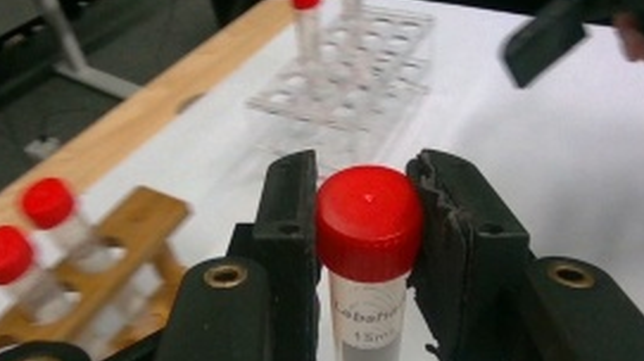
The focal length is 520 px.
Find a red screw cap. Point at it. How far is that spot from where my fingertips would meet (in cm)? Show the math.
Where the fingertips would meet: pixel (362, 213), depth ≈ 11.4 cm
Red screw cap: pixel (46, 200), depth ≈ 20.7 cm
Forward = object depth - fingertip depth = 20.7 - 11.4 = 9.3 cm
Right of the fingertips ≈ -11.9 cm
Down from the fingertips ≈ 0.1 cm
Total distance = sqrt(forward^2 + right^2 + down^2) = sqrt(9.3^2 + (-11.9)^2 + 0.1^2) = 15.1 cm
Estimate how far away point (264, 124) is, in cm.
45.2
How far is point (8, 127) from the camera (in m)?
1.617
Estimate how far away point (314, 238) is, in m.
0.082
